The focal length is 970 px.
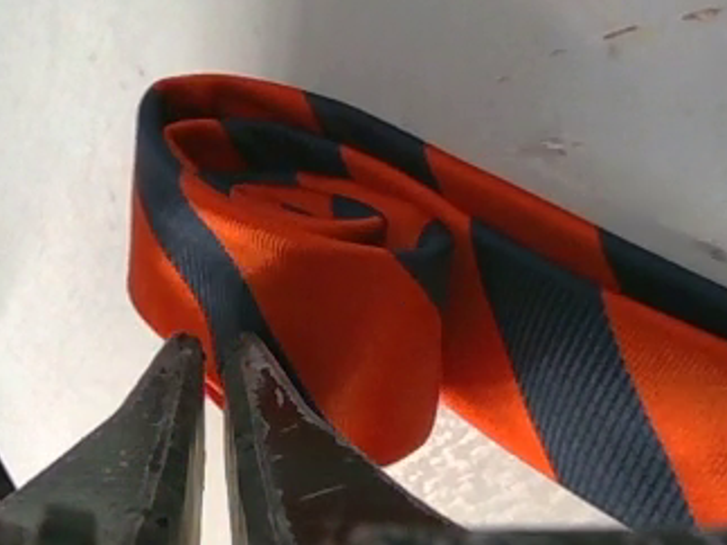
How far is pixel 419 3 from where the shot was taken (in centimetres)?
15.9

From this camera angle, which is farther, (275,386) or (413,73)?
(413,73)

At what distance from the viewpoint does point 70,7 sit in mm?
220

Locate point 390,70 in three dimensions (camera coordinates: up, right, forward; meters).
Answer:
(0.034, 0.004, 0.167)

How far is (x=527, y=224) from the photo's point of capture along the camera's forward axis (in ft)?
0.51

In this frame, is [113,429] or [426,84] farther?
[426,84]

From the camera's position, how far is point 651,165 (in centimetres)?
14.3

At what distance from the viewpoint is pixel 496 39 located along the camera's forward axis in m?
0.15

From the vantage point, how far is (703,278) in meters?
0.14

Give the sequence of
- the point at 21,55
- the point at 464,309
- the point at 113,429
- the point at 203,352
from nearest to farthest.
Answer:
the point at 113,429, the point at 203,352, the point at 464,309, the point at 21,55

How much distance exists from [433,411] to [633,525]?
0.109 feet

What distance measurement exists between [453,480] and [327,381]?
5.6cm

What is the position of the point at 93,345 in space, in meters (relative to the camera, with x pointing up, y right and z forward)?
(-0.020, -0.075, 0.263)

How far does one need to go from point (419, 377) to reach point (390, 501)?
0.07 meters

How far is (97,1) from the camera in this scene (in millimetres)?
213

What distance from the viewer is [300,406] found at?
110 millimetres

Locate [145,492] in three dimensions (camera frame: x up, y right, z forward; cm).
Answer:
(-1.9, -1.9, 8.4)

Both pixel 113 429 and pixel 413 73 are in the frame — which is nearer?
pixel 113 429

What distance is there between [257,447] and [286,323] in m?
0.04

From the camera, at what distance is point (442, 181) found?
0.16m

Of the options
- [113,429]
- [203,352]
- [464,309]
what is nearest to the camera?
[113,429]

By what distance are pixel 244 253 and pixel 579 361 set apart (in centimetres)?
5.1

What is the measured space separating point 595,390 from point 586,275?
0.02 meters
